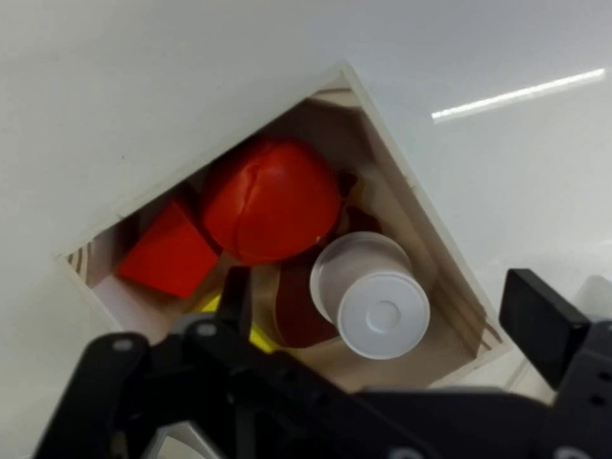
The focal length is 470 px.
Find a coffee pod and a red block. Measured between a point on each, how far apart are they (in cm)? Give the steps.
Coffee pod: pixel (382, 315), depth: about 18.2 cm
Red block: pixel (169, 252), depth: about 19.2 cm
Gap across the image: about 8.9 cm
Depth gap = 19.2 - 18.2 = 1.0 cm
Distance = sqrt(gap across the image^2 + depth gap^2) = sqrt(8.9^2 + 1.0^2) = 9.0 cm
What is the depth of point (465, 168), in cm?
23.1
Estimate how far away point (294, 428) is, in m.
0.081
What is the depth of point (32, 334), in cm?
24.9
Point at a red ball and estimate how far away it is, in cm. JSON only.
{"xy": [273, 203], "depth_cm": 18.2}
